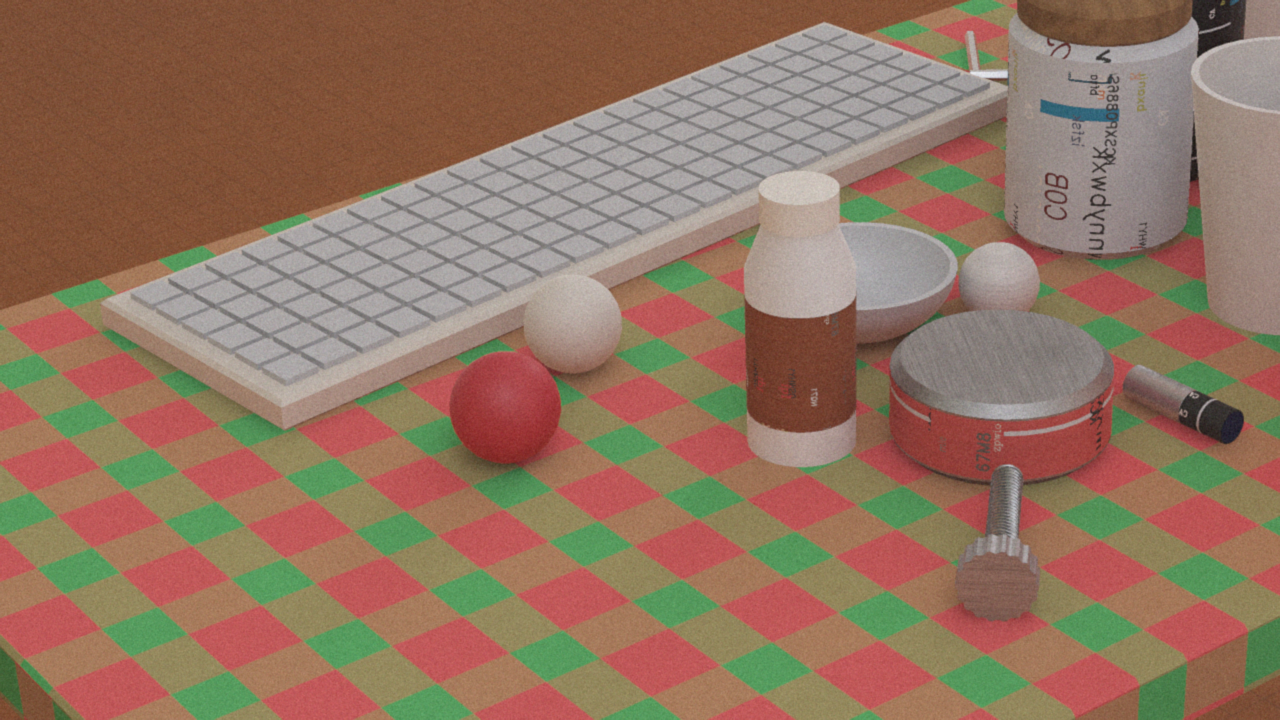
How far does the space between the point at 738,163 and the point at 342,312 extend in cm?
21.6

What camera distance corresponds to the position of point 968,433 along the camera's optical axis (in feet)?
3.520

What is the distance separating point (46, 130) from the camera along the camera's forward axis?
9.862 ft

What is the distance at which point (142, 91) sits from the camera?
3.090 m

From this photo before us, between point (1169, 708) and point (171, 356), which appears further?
point (171, 356)

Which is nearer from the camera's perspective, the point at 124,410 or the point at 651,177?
the point at 124,410

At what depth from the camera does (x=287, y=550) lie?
106.3 centimetres

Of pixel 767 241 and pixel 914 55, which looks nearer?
pixel 767 241

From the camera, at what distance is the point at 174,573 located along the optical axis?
1051 mm

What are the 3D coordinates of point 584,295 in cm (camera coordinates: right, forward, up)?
(-2.2, 115.5, 2.6)

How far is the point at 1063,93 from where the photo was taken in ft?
3.981

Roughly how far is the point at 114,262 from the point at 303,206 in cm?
20.1

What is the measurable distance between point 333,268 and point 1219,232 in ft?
1.218

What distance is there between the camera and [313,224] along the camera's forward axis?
1.273 meters

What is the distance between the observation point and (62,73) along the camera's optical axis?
10.314 feet

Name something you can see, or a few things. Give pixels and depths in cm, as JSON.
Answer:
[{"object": "bottle", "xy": [800, 325], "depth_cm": 107.4}, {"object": "battery", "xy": [1183, 404], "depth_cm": 111.2}]

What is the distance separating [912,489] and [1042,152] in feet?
0.697

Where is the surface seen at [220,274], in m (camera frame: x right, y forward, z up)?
(-0.179, 1.233, 0.036)
